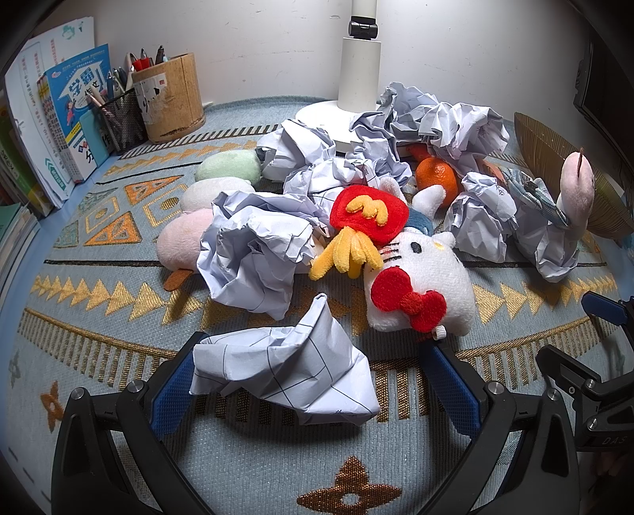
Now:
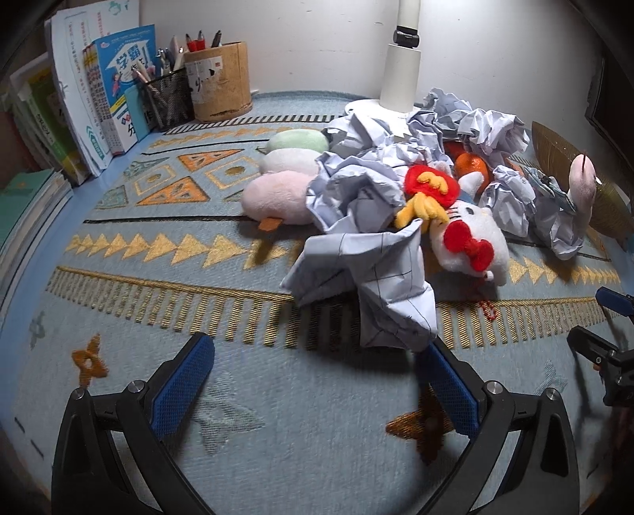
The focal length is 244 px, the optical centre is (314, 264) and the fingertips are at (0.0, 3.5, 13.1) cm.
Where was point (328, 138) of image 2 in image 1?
[260, 157]
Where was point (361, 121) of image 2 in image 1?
[292, 136]
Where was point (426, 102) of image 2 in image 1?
[384, 99]
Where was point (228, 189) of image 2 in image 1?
[158, 226]
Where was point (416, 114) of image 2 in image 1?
[361, 117]
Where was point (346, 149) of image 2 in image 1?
[276, 170]
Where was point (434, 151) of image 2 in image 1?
[385, 161]
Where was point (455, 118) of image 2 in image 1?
[417, 115]
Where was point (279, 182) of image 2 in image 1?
[187, 228]
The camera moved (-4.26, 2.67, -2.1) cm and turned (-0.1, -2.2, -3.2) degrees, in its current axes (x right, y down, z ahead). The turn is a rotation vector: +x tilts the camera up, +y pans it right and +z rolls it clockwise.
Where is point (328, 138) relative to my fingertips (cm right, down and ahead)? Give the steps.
In image 1: (260, 157)
Lens distortion: too large to triangulate
Estimated depth ≈ 19.4 cm
Right of the camera ≈ 1.2 cm
Down from the camera ≈ -11.1 cm
Offset = (right, down, depth) - fingertips = (1.2, -11.1, 19.4) - (0.0, 3.5, 13.1) = (1.2, -14.6, 6.3) cm
Between the fingers? no
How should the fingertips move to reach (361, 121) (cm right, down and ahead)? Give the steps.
In image 1: (292, 136)
Lens distortion: too large to triangulate
Estimated depth ≈ 17.5 cm
Right of the camera ≈ 3.9 cm
Down from the camera ≈ -11.8 cm
Offset = (right, down, depth) - fingertips = (3.9, -11.8, 17.5) - (0.0, 3.5, 13.1) = (3.9, -15.3, 4.4) cm
Between the fingers? no
